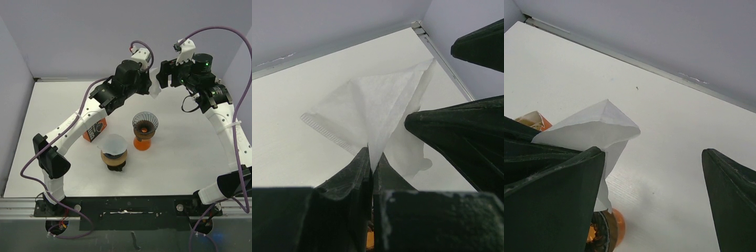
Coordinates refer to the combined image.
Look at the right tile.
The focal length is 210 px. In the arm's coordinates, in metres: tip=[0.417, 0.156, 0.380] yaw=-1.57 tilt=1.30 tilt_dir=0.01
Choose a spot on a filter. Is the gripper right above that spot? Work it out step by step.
Filter: at (594, 126)
Going straight down, the gripper lands at: (655, 197)
Offset right in the image: about -0.036 m
Offset up in the image: about 0.007 m
Image right, in the arm's axes = (cos(yaw), sin(yaw)) = (cos(-1.57), sin(-1.57)) = (0.001, -1.000)
Image up, in the arm's axes = (-sin(yaw), cos(yaw)) = (1.000, 0.001)
Move = offset right * image right + offset up * image up = -0.036 * (0.001, -1.000) + 0.007 * (1.000, 0.001) = (0.007, 0.036) m
New position = tip + move = (0.417, 0.156) + (0.007, 0.036) = (0.424, 0.192) m
Length of the move = sqrt(0.007^2 + 0.036^2) = 0.037 m
Lined up (within 0.02 m)? 0.037 >= 0.02, so no
